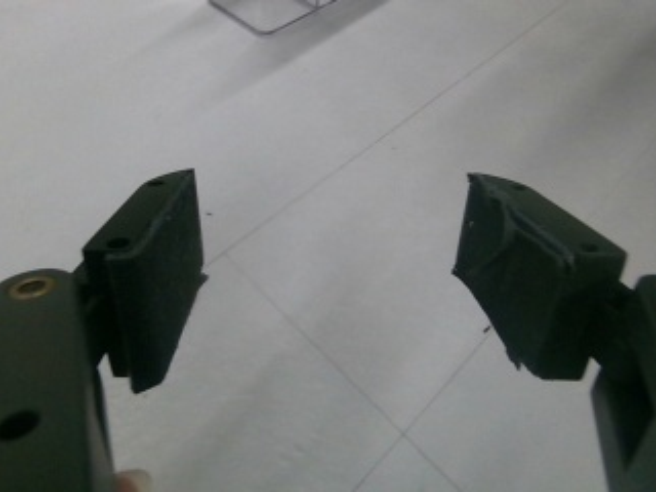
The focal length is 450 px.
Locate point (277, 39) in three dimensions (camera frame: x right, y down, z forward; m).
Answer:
(-0.029, -0.118, 0.253)

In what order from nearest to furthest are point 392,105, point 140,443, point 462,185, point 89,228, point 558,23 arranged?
point 140,443 < point 89,228 < point 462,185 < point 392,105 < point 558,23

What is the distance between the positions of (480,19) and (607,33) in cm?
7.4

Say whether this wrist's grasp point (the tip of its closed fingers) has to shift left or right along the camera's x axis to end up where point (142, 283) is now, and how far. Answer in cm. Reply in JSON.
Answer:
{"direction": "left", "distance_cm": 3.1}

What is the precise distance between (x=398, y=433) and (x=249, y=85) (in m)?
0.181

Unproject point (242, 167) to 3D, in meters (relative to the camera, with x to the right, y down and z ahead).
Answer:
(-0.039, -0.036, 0.201)

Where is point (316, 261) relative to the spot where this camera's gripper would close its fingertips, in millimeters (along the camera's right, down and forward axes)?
(-3, 11, 69)

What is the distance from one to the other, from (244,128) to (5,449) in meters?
0.185

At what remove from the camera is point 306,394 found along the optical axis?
0.148 metres

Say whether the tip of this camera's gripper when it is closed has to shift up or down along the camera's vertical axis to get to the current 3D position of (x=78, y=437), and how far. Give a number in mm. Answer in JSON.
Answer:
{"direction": "down", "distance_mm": 26}

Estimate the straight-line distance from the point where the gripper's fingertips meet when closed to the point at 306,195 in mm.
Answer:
88

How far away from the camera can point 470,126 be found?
22.2 centimetres

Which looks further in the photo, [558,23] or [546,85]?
[558,23]

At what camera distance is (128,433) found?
0.137m

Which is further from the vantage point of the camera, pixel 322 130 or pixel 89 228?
pixel 322 130

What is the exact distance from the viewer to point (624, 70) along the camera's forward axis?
0.252m

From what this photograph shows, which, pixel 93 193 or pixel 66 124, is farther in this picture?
pixel 66 124

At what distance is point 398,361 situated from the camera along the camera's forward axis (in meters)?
0.156

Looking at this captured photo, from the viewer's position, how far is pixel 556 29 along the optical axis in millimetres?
271

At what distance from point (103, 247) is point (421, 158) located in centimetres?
16.1

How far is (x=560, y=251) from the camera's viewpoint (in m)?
0.075

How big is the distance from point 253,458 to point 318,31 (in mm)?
228

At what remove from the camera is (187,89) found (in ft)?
0.746

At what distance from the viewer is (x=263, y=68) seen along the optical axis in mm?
239

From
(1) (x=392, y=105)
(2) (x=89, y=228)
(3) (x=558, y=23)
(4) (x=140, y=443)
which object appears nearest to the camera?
(4) (x=140, y=443)

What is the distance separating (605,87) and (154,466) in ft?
0.902

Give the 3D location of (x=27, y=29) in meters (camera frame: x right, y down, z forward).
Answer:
(-0.176, -0.127, 0.248)
